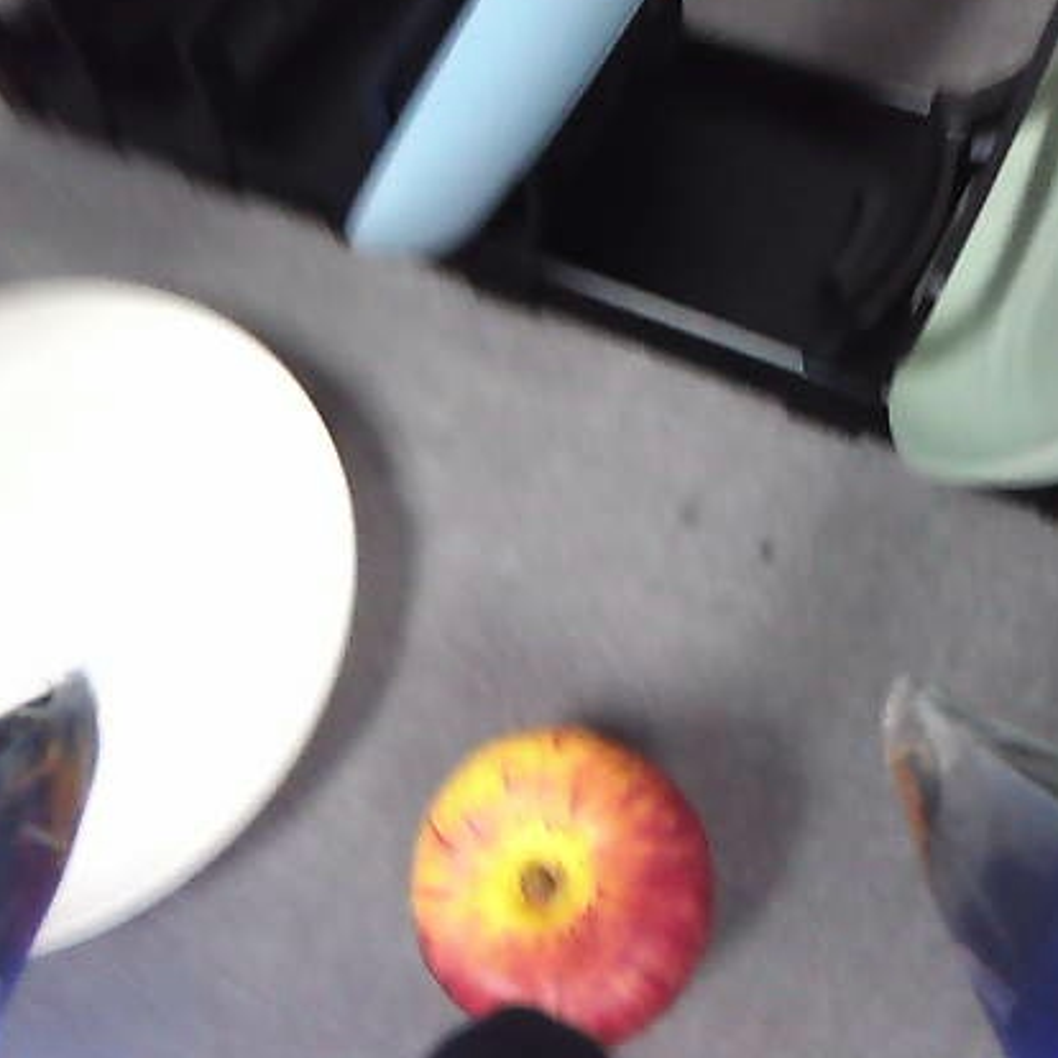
> Within the frame, could more equal-width items be lined up side by side to the left of the plate seen at (57, 479) than to its right?
no
> To look directly at the plate seen at (57, 479), should a person sharing the camera's viewpoint turn right or left?
left
